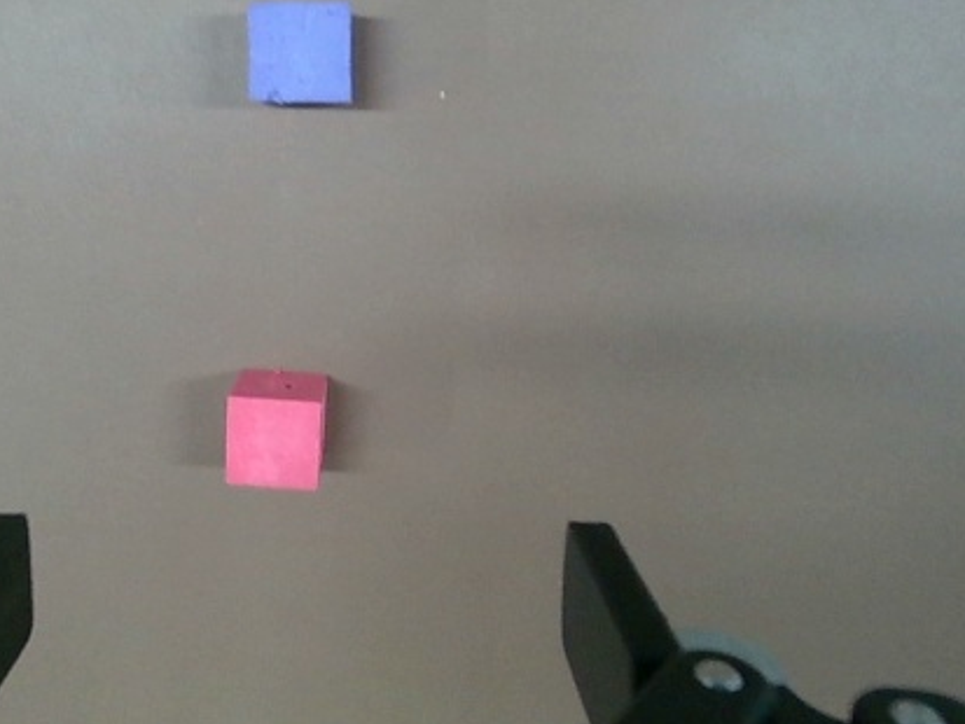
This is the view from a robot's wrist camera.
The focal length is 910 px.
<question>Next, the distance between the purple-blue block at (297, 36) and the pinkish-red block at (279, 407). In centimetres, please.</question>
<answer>Approx. 22.9 centimetres.</answer>
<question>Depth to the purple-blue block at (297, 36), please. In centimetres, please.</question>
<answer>Approx. 53.8 centimetres.</answer>
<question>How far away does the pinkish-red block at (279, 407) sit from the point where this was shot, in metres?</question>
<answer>Approx. 0.568 metres.</answer>
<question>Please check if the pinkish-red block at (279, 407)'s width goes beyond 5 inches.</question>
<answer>No.</answer>
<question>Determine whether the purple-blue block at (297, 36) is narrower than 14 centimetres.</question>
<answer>Yes.</answer>
